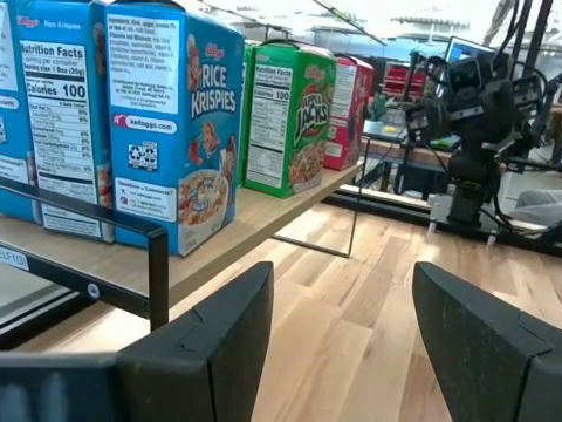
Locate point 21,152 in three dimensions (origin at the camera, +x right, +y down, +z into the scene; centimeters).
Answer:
(-13.6, -3.0, 21.0)

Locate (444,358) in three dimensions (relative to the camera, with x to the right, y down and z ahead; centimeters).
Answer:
(3.7, 3.3, 8.3)

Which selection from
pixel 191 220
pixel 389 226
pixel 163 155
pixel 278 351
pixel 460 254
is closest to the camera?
pixel 163 155

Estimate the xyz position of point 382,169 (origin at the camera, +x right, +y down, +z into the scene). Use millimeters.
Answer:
(578, -236, 2119)

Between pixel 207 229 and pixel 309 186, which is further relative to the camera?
pixel 309 186

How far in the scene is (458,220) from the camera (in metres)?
0.703

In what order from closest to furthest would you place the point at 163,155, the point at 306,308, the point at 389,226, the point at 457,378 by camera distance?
the point at 457,378, the point at 163,155, the point at 306,308, the point at 389,226

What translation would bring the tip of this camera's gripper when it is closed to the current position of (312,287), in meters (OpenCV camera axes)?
(0.020, 0.077, 0.371)

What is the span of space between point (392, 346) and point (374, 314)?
5.6 cm

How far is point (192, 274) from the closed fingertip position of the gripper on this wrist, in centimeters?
11.2

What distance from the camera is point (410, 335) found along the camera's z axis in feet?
1.303

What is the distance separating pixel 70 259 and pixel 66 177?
0.136 ft

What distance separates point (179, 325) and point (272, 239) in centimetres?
54.0

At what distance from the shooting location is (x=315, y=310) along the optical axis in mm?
431

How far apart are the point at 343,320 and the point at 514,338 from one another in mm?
372

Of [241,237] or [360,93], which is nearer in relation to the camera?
[241,237]

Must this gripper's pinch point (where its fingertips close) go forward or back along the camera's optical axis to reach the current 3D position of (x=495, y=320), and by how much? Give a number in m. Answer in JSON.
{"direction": "back", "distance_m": 0.042}

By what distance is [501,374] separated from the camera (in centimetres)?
6.1

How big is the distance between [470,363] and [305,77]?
271mm

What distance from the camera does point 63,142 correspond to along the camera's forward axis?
195 mm

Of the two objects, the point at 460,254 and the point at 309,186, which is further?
the point at 460,254

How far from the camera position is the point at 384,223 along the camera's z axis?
2.374 feet

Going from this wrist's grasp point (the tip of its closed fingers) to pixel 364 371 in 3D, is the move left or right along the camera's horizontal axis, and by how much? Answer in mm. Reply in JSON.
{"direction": "right", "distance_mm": 58}

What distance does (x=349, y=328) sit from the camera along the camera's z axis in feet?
1.319

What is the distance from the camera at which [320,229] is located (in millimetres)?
668

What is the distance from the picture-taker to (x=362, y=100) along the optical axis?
452mm
